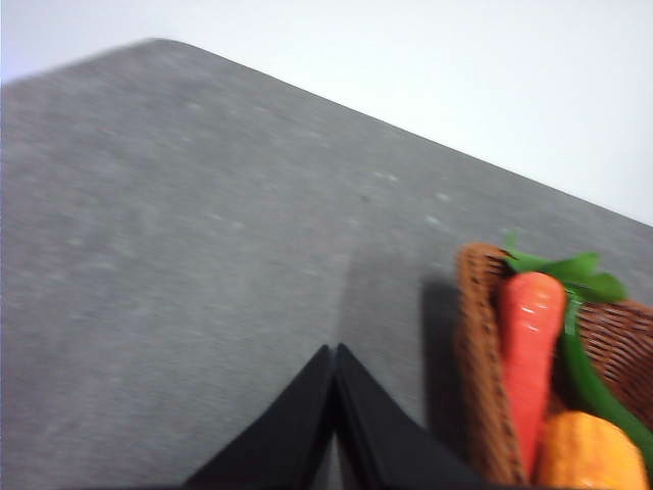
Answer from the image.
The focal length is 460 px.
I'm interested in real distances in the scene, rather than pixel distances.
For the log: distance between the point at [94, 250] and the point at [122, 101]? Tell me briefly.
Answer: That's roughly 239 mm.
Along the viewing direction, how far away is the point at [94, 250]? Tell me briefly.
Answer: 293 mm from the camera.
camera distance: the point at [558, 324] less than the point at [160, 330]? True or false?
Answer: false
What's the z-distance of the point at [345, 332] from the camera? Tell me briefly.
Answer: Estimated at 315 mm.
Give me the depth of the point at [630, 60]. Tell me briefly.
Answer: The point at [630, 60] sits about 647 mm away.
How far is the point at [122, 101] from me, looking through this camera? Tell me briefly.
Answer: Depth: 470 mm.
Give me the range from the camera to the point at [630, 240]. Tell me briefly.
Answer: Somewhere near 684 mm.
